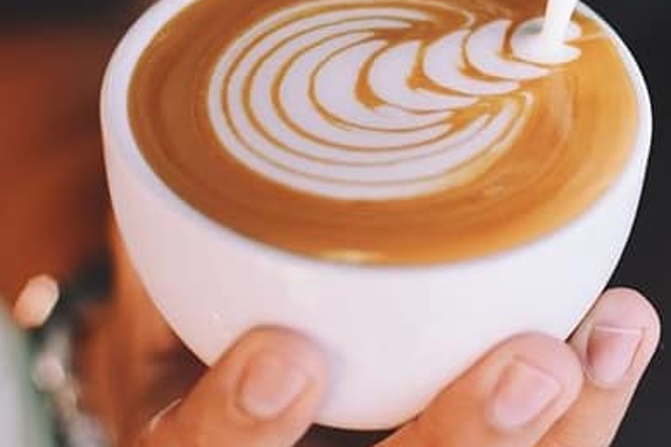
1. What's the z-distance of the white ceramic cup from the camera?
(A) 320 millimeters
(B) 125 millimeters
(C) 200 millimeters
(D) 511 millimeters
A
